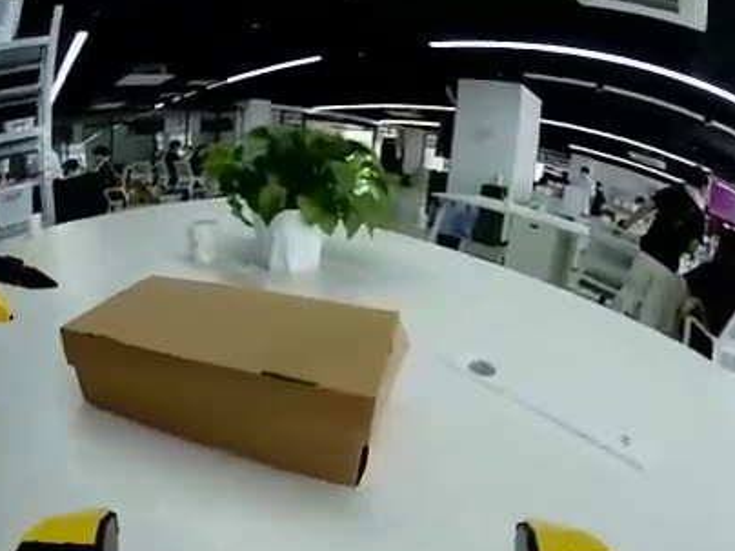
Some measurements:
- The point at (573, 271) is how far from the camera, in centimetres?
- About 291.0 cm.
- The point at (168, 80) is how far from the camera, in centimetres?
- About 515.4 cm.
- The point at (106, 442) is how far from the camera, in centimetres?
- About 25.6 cm.
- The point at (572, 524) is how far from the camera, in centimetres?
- About 23.7 cm.
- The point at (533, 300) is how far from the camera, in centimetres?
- About 79.3 cm.
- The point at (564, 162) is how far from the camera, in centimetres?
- About 598.4 cm.
